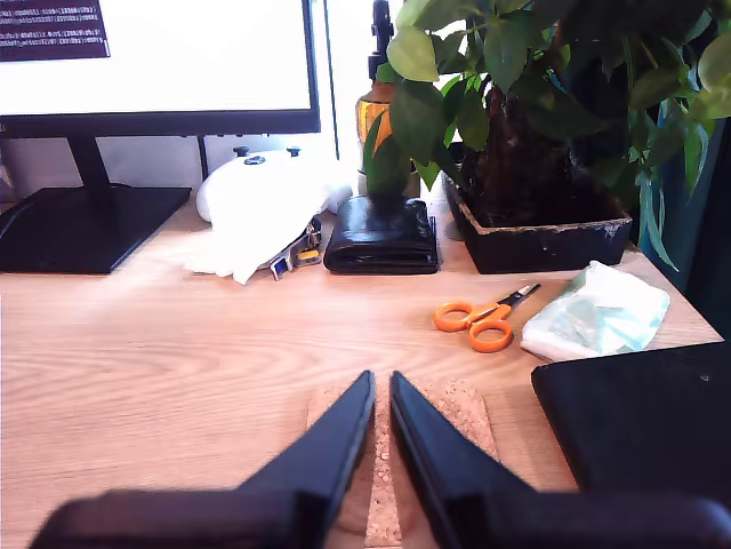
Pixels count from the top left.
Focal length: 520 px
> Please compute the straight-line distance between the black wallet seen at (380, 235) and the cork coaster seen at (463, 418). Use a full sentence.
The Euclidean distance from the black wallet seen at (380, 235) to the cork coaster seen at (463, 418) measures 19.3 centimetres.
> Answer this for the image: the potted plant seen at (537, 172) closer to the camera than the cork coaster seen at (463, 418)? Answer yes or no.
No.
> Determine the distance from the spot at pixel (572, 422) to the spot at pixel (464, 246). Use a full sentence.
Going straight from the spot at pixel (572, 422) to the spot at pixel (464, 246) covers 23.5 centimetres.
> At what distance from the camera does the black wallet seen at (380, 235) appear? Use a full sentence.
The camera is separated from the black wallet seen at (380, 235) by 43.2 centimetres.
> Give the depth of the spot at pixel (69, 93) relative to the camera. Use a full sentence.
The z-distance from the camera to the spot at pixel (69, 93) is 41.0 centimetres.
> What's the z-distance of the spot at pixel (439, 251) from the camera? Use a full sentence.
The spot at pixel (439, 251) has a depth from the camera of 45.4 centimetres.
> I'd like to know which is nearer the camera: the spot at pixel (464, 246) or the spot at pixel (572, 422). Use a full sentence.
Measured from the camera, the closer of the spot at pixel (464, 246) and the spot at pixel (572, 422) is the spot at pixel (572, 422).
